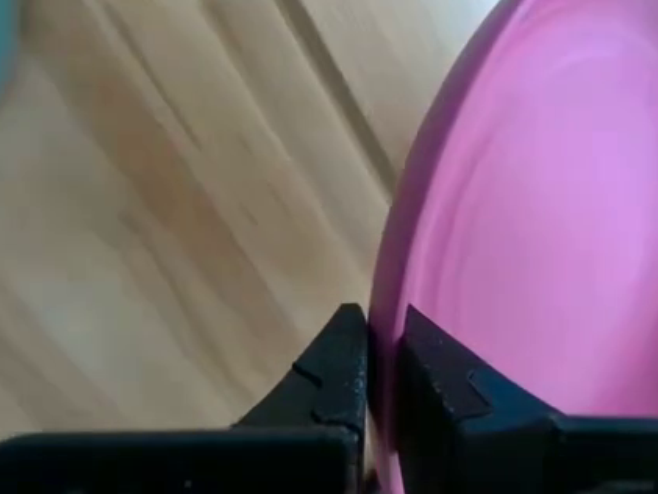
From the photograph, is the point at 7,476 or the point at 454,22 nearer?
the point at 7,476

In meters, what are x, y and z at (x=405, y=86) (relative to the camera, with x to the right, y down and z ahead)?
(0.054, -0.112, 0.353)

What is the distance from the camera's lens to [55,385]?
278mm

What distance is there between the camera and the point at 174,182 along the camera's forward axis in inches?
11.53

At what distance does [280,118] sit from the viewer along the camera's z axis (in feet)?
1.04

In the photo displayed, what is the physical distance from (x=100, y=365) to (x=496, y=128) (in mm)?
255

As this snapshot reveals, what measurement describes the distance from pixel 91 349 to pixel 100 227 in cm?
6.9

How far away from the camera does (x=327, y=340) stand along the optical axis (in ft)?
0.28

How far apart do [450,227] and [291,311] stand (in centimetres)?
22.6

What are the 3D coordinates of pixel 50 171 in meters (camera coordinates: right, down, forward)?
(-0.146, -0.040, 0.264)

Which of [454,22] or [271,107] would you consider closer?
[271,107]

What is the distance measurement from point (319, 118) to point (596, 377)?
22.8 cm

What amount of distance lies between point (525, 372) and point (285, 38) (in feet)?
0.81

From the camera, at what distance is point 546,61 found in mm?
125

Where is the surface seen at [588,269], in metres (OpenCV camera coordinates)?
(0.078, 0.007, 0.152)

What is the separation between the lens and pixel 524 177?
13.3 centimetres

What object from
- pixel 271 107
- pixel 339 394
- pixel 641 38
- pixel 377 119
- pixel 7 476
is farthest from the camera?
pixel 377 119

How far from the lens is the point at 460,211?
0.410ft

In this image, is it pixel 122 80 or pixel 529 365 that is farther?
pixel 122 80

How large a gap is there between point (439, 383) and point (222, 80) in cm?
26.8

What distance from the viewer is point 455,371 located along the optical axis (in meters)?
0.07

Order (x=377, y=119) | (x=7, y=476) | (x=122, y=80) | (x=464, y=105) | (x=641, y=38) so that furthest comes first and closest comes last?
(x=377, y=119) > (x=122, y=80) > (x=641, y=38) > (x=464, y=105) > (x=7, y=476)

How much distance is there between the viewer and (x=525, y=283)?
0.464 ft
